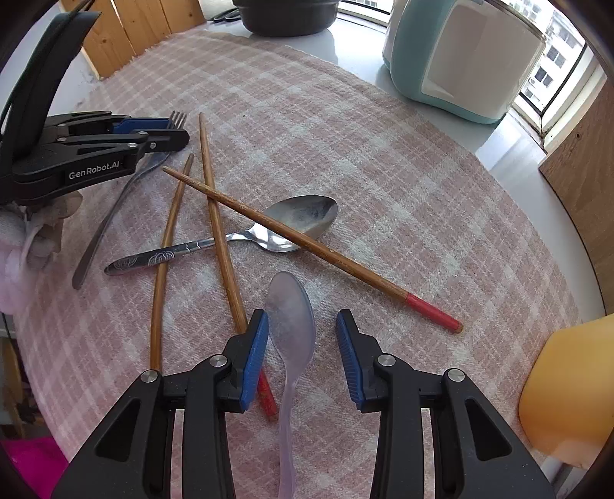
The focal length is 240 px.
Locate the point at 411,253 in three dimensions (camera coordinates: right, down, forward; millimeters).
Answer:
(67, -1, 135)

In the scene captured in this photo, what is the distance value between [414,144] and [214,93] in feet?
0.65

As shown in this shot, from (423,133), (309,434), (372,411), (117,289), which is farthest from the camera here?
(423,133)

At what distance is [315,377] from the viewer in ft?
0.38

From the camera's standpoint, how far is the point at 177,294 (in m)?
0.13

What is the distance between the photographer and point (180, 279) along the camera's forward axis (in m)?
0.13

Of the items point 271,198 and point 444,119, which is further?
point 444,119

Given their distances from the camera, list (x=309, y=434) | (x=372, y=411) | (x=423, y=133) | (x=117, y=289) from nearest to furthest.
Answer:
(x=372, y=411) < (x=309, y=434) < (x=117, y=289) < (x=423, y=133)

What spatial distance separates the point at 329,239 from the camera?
13.9cm

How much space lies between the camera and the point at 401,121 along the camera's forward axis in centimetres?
16.9

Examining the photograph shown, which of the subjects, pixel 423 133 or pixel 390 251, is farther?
pixel 423 133

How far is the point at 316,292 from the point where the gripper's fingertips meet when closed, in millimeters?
17

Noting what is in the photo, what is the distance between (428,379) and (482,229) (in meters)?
0.13

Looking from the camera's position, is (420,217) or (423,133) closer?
(420,217)

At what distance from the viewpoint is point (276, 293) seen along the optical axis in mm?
130

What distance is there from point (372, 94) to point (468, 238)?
6.08 inches

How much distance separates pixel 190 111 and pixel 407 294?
23.8cm

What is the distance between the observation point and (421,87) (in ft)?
0.47

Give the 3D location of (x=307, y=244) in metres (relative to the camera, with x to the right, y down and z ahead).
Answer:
(0.002, -0.006, 0.126)

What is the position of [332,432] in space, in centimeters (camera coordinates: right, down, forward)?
(1.7, 10.1, 10.6)

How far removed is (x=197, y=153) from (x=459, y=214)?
204 mm

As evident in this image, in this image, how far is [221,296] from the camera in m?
0.13

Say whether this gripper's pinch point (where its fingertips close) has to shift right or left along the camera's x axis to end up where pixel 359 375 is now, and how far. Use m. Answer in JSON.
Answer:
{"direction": "right", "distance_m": 0.019}

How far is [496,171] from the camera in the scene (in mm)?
159

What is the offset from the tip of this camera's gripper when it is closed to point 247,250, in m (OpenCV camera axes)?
(-0.034, -0.039, 0.008)

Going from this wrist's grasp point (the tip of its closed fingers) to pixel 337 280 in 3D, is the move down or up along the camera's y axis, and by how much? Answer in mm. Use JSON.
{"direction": "up", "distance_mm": 23}

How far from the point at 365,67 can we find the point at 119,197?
288 millimetres
